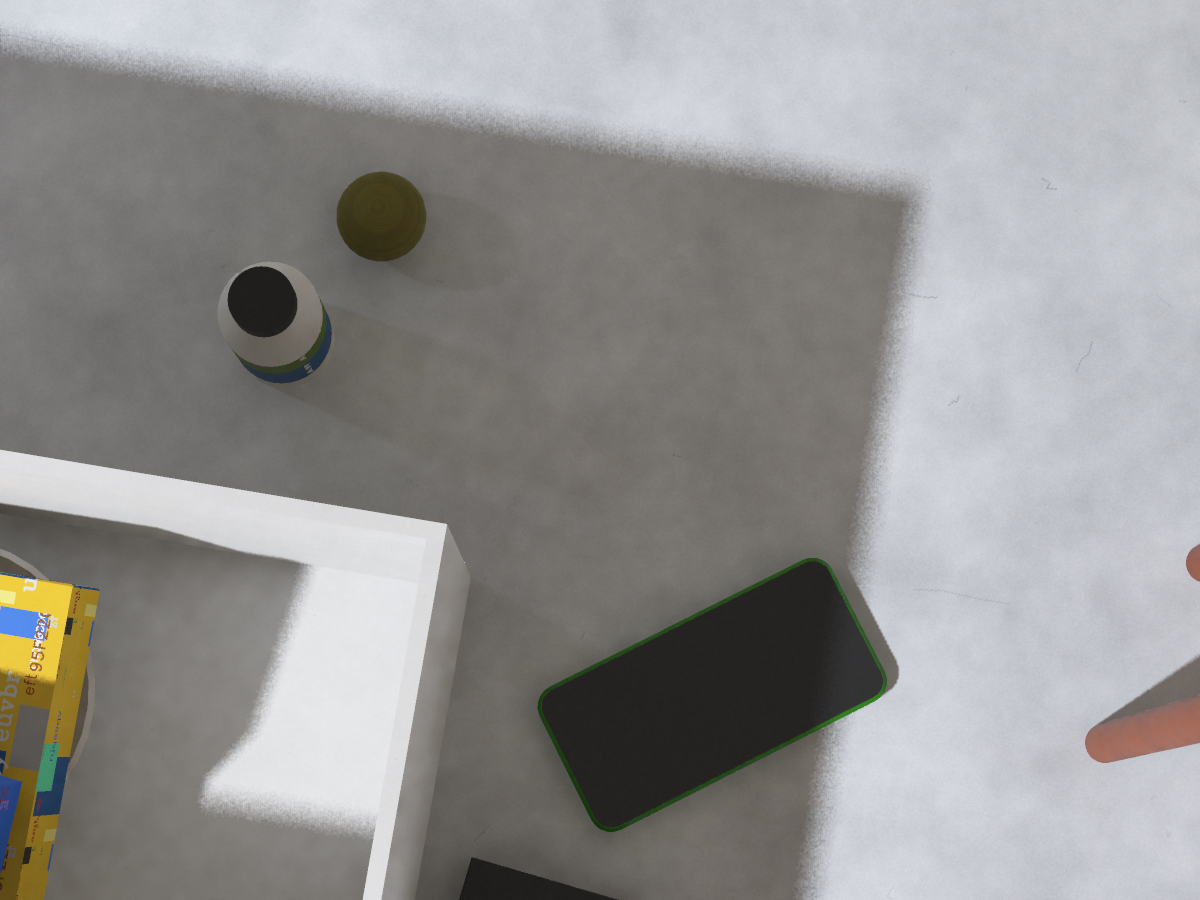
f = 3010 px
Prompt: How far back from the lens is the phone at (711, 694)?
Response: 1.41 metres

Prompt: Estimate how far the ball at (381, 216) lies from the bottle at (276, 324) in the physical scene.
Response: 0.10 metres

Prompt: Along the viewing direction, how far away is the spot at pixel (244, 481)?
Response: 1.43 metres

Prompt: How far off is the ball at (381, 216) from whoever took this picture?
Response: 1.41 metres

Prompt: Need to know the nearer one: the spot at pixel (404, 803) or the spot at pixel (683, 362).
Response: The spot at pixel (404, 803)

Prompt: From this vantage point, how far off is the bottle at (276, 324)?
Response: 1.34 metres

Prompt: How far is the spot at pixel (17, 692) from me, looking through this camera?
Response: 1.32 metres

